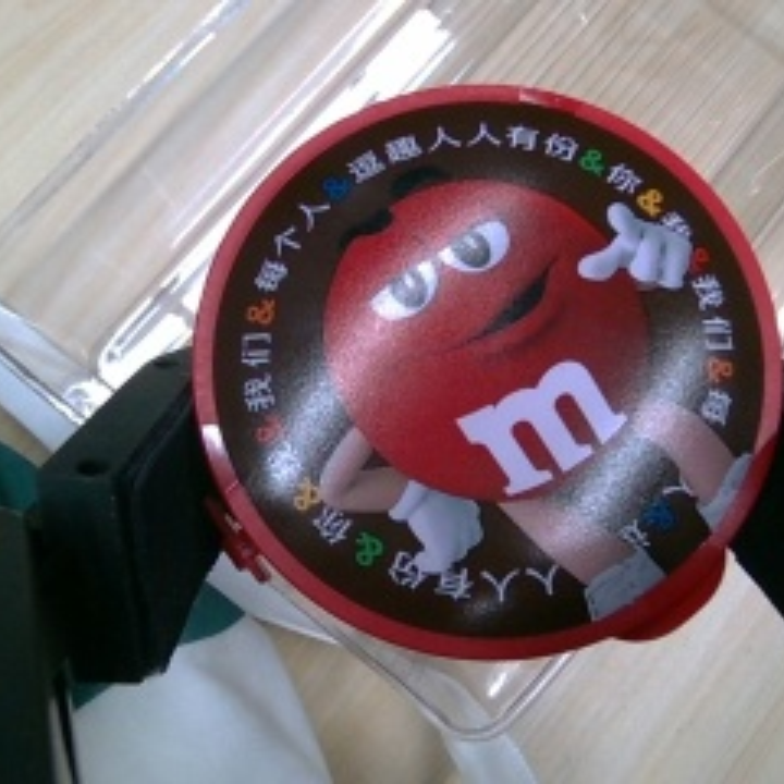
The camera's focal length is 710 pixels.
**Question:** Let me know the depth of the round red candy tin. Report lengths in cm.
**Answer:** Approximately 8.3 centimeters.

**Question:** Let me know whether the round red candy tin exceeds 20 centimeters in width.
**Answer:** no

